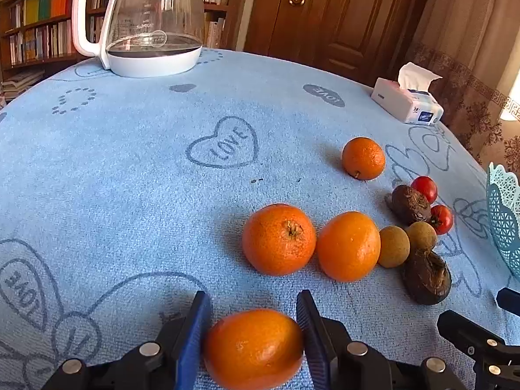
Query: Is the smaller orange at pixel column 361, row 158 farther from or closer to the camera than the dark brown fruit at pixel column 427, row 279? State which.
Result: farther
Query: The small orange at pixel column 252, row 352 stays where it is. Does the white handle need to be moved left or right to reach it?
Result: right
Query: If the small orange at pixel column 252, row 352 were pushed to the white handle, would it move closer to the viewer or farther from the viewer?
Result: farther
Query: Image-space vertical direction needed to move the dark brown fruit at pixel column 427, row 279 onto the white handle: up or down?
Result: up
